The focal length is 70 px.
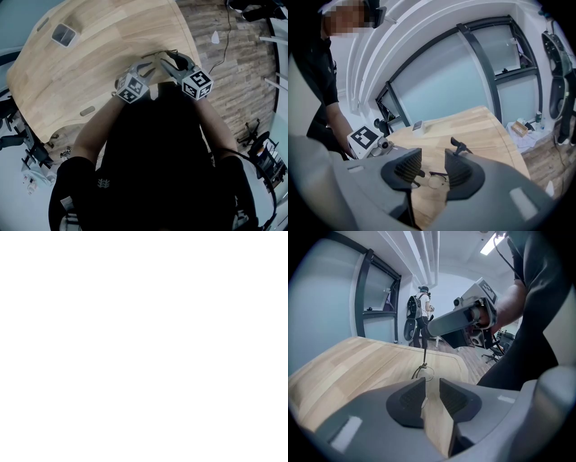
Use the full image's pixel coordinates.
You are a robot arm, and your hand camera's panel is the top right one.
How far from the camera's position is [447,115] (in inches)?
45.73

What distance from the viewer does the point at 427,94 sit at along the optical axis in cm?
116.5

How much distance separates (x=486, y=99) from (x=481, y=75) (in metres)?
0.36

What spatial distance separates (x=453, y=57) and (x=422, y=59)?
1.653 feet

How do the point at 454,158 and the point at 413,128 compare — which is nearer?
the point at 454,158

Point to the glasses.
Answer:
(435, 177)

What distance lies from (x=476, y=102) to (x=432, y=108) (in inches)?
29.70

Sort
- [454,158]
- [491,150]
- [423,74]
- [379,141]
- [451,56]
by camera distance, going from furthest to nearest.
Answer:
1. [423,74]
2. [451,56]
3. [491,150]
4. [379,141]
5. [454,158]

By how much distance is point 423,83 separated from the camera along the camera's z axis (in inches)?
44.26

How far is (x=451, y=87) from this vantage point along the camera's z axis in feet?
3.16

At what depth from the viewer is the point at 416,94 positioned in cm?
125.7

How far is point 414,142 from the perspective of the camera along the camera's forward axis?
0.47m

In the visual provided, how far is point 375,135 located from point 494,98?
1.13m

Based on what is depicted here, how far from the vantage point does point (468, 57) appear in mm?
703

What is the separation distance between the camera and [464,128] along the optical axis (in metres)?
0.37

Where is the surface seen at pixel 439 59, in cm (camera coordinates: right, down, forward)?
(10.1, -84.0, 86.8)

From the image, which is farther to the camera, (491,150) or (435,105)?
(435,105)

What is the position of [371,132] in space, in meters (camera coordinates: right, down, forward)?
(-0.161, 0.044, 0.140)
